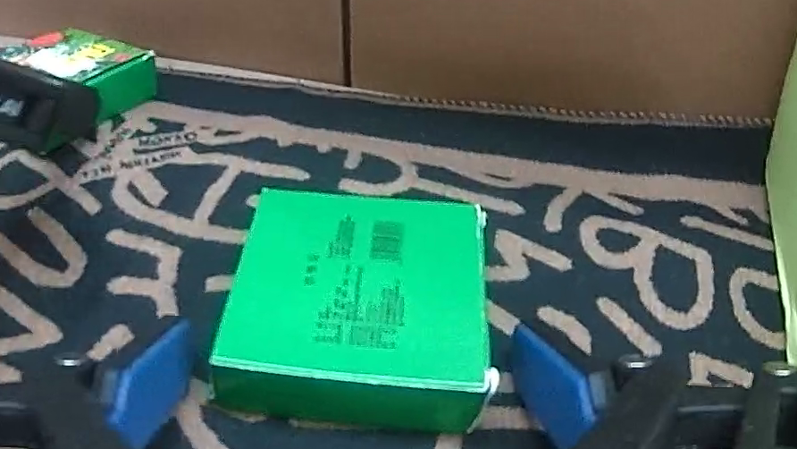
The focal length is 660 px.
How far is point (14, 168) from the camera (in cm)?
22.8
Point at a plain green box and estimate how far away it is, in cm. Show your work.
Pixel: (354, 318)
Opposite edges: (227, 301), (486, 320)
Apparent size = √((486 − 227)² + (320 − 301)²) = 260 px
Actual size ≈ 5.8 cm
Depth = focal length × actual size ÷ apparent size = 660 × 5.8 ÷ 260 = 14.7 cm
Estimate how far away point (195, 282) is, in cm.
18.7
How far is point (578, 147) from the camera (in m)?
0.237
